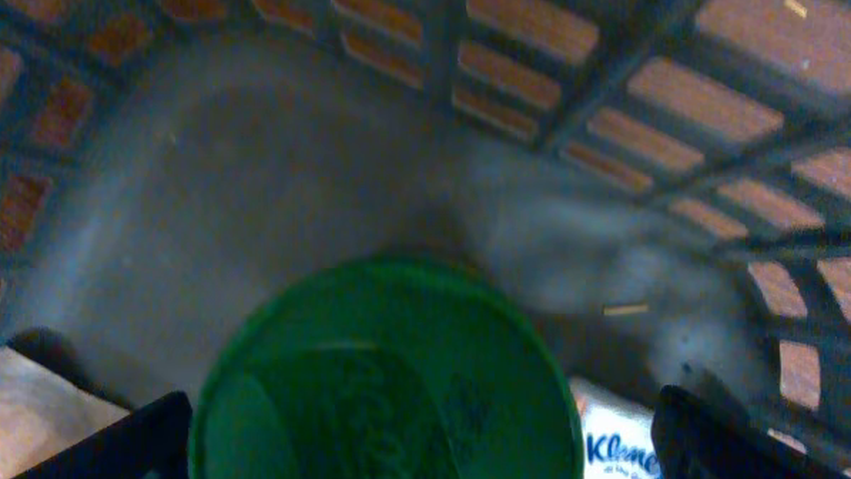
Compared with panning left, does panning the camera right carry less or more chance of the basket at (612, 80) blocking the middle of the view? Format: JSON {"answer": "more"}
From the camera's view, which side of the green round lid at (384, 401) faces away from the white pack at (619, 454), right or left, so a sideways reach there won't hit the white pack at (619, 454)? Format: JSON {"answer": "left"}
Which fits the blank to make this true, closer to or farther from: 'the green round lid at (384, 401) is ___ the camera than the white pack at (619, 454)'? Format: JSON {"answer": "closer to"}
For an observer way out past the white pack at (619, 454) and the green round lid at (384, 401), facing the camera, which would be the background object, the green round lid at (384, 401) or the white pack at (619, 454)? Format: JSON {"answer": "the green round lid"}
